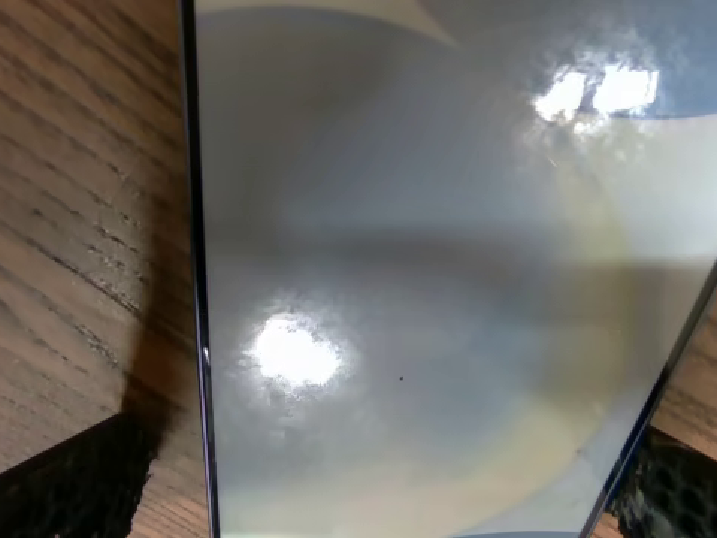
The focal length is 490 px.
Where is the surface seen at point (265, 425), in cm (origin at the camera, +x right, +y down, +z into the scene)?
(-1.8, 3.1, 9.6)

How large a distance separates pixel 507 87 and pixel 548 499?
86mm

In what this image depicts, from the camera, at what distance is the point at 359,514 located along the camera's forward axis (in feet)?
0.350

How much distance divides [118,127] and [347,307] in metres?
0.044

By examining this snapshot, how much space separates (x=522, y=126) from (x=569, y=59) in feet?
0.034

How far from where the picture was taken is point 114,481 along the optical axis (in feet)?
0.287

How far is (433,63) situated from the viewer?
6.5 centimetres

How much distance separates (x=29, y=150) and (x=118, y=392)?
0.046 m

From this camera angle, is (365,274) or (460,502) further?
(460,502)

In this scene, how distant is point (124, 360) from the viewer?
0.297 feet

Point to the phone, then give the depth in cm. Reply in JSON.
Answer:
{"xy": [456, 284], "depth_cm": 8.0}

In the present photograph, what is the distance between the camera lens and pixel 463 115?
6.8 cm

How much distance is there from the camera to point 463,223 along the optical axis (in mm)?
75

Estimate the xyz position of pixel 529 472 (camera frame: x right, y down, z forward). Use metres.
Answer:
(0.035, 0.042, 0.098)

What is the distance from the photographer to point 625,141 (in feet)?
0.221

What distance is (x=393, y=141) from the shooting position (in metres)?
0.069

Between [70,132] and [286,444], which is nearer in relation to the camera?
[70,132]

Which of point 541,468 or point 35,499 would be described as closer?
point 35,499
